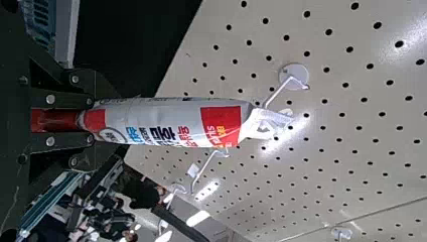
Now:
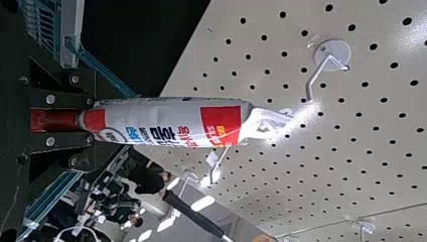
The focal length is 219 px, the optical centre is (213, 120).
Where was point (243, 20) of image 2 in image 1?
[216, 47]
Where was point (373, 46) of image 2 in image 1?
[326, 69]
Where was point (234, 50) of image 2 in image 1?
[210, 72]
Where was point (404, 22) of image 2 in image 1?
[347, 50]
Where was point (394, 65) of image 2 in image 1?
[345, 84]
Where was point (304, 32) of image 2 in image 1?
[268, 57]
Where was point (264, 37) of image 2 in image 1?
[235, 61]
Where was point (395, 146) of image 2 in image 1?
[357, 156]
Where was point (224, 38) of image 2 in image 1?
[201, 62]
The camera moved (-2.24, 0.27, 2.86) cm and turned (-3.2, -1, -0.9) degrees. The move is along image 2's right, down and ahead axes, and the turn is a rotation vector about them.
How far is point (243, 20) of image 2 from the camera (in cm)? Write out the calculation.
Same point in image 1: (216, 47)
Lens distortion: small
Corrected for the turn = (216, 47) rotated by (3.2, 1, 0.9) degrees = (221, 33)
Disparity in x = 221 - 243 = -22 px
Pixels from centre = 221 - 213 = 8 px
Depth = (focal length · move right - pixels from centre · move ahead) / disparity = (219 · (-2.24) - 8 · 2.86) / (-22) = (-490.56 - 22.88) / (-22) = -513.44 / (-22) = 23.3 cm
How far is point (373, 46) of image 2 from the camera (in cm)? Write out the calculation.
Same point in image 1: (326, 69)
Lens distortion: small
Corrected for the turn = (326, 69) rotated by (3.2, 1, 0.9) degrees = (333, 57)
Disparity in x = 333 - 373 = -40 px
Pixels from centre = 333 - 213 = 120 px
Depth = (focal length · move right - pixels from centre · move ahead) / disparity = (219 · (-2.24) - 120 · 2.86) / (-40) = (-490.56 - 343.2) / (-40) = -833.76 / (-40) = 20.8 cm
